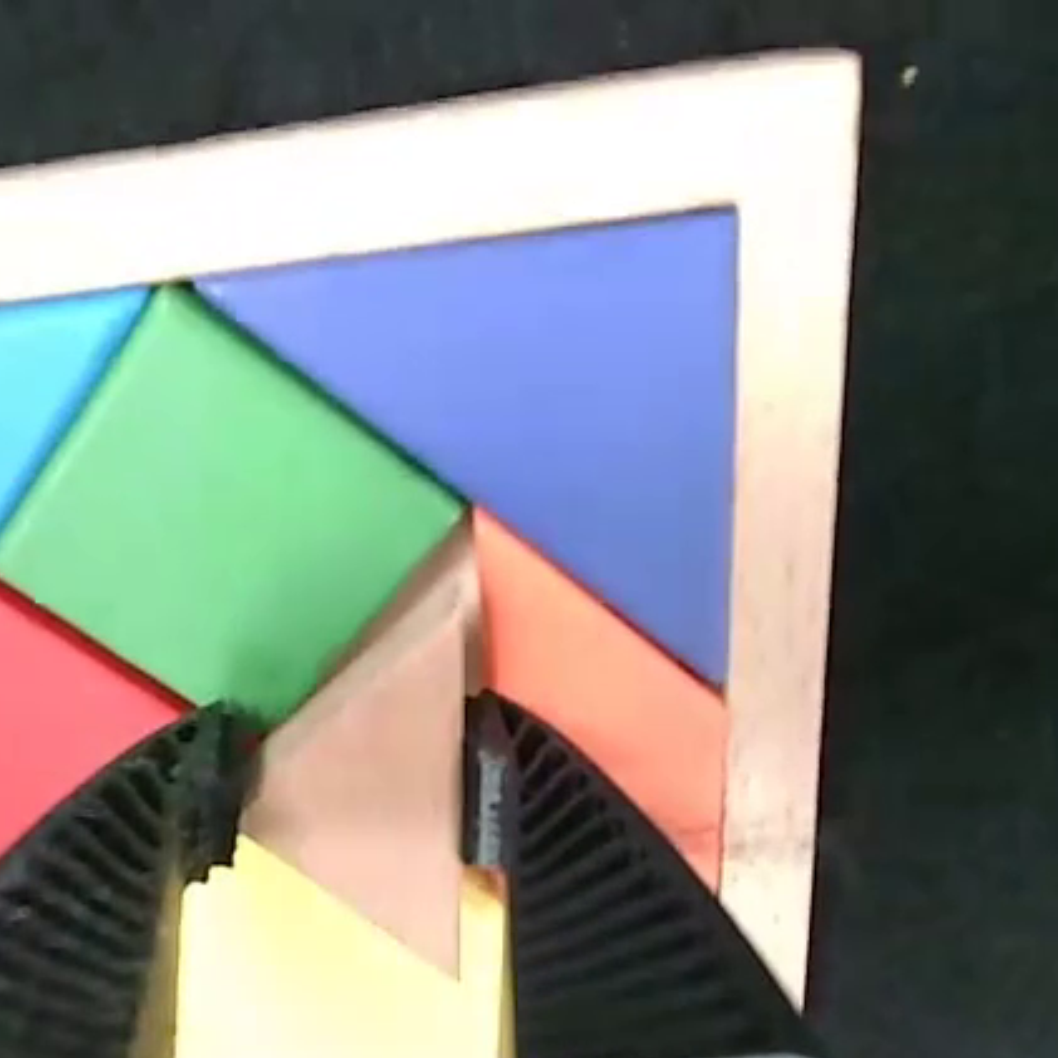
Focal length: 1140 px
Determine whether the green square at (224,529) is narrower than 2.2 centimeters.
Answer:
no
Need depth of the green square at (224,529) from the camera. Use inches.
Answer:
The distance from the camera to the green square at (224,529) is 5.0 inches.
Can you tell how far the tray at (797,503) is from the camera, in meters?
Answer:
Looking through the camera, the tray at (797,503) is about 0.125 meters away.
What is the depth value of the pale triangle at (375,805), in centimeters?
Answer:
Looking through the camera, the pale triangle at (375,805) is about 13.0 centimeters away.
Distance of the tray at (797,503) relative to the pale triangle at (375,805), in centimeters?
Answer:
From the pale triangle at (375,805) to the tray at (797,503) it is 5.8 centimeters.
